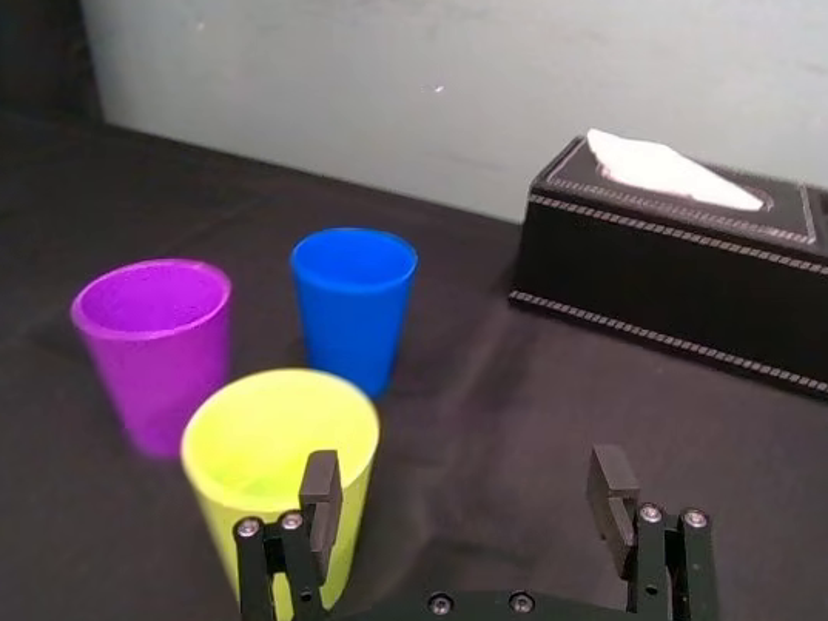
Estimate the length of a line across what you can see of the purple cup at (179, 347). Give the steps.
True span ~ 6.1 cm
Edge pixels: (103, 384), (229, 323)
Span in the image = sqrt((229 - 103)**2 + (384 - 323)**2) = 140 px
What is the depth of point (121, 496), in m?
0.273
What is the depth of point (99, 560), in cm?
24.6
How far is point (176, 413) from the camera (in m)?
0.272
